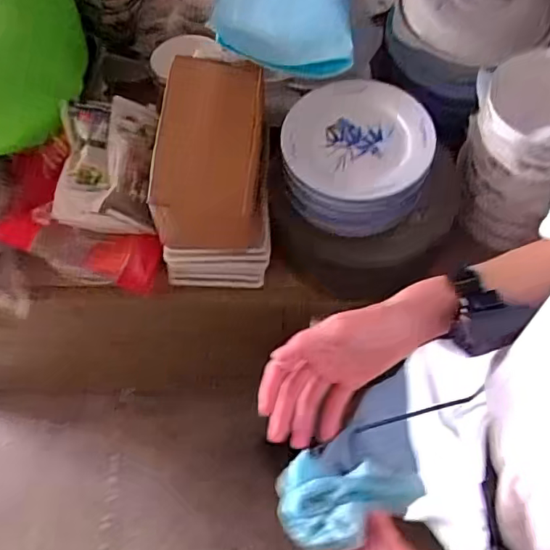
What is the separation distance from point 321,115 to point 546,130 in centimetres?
28.4

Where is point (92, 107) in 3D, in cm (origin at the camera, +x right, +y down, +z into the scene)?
(-27.9, -25.6, 82.5)

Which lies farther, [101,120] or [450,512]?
[101,120]

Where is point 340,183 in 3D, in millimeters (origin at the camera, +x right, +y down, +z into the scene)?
(85, -118, 700)

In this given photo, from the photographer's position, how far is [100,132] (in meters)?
0.789

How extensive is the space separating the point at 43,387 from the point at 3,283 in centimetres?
87.8

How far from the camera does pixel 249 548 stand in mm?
1526

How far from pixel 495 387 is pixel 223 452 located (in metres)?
1.250

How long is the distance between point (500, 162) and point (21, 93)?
84.1 centimetres

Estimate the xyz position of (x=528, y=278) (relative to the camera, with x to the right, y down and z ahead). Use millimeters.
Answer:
(225, 3, 483)

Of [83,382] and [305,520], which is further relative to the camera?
[83,382]

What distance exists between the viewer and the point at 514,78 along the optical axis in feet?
2.375

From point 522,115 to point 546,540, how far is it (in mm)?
552

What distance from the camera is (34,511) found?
5.150 feet

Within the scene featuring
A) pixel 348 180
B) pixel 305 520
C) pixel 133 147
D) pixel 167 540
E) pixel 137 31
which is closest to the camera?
pixel 305 520

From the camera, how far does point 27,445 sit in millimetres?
1650

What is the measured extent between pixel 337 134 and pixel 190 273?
30.9cm

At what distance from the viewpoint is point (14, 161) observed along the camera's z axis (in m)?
0.779

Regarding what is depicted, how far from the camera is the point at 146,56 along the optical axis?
104.8 centimetres

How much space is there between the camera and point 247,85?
2.444 feet

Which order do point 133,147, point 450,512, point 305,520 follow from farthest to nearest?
point 133,147, point 450,512, point 305,520

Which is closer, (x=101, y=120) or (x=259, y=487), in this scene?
(x=101, y=120)

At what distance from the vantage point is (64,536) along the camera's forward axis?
150.2cm
